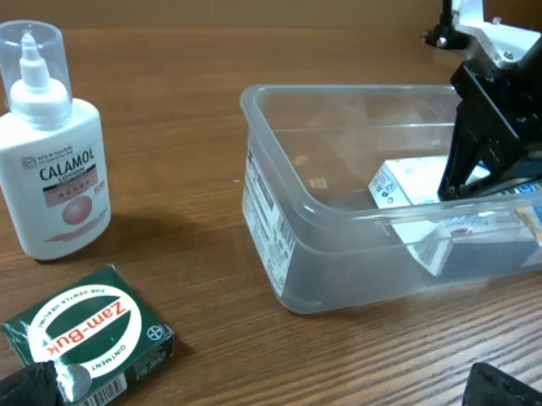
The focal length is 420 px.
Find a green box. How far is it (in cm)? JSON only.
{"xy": [91, 330], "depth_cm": 21.5}
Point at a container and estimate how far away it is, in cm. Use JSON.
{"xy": [328, 130], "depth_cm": 30.4}
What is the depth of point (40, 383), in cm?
8.8
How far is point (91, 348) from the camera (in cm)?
20.9
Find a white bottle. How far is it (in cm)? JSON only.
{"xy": [46, 148], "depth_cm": 21.7}
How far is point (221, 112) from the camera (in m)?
0.439
